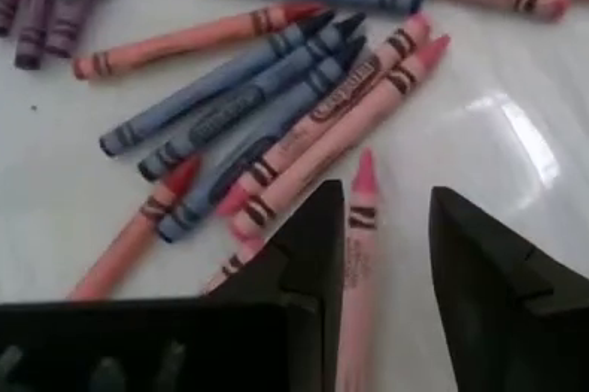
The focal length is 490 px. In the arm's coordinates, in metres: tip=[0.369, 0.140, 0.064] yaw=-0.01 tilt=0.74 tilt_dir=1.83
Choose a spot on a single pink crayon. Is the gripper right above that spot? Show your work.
Single pink crayon: at (357, 251)
Going straight down, the gripper lands at: (411, 231)
Gap right in the image ≈ -0.015 m
Gap up in the image ≈ -0.005 m
Image right, in the arm's axes = (cos(yaw), sin(yaw)) = (cos(-0.01), sin(-0.01)) = (1.000, -0.010)
Image up, in the arm's axes = (-sin(yaw), cos(yaw)) = (0.010, 1.000)
Move = gap right * image right + gap up * image up = -0.015 * (1.000, -0.010) + (-0.005) * (0.010, 1.000) = (-0.015, -0.005) m
Goal = tip + move = (0.369, 0.140) + (-0.015, -0.005) = (0.354, 0.135) m
Distance to move = sqrt((-0.015)^2 + (-0.005)^2) = 0.016 m
Lined up (within 0.02 m)? 0.016 < 0.02, so yes
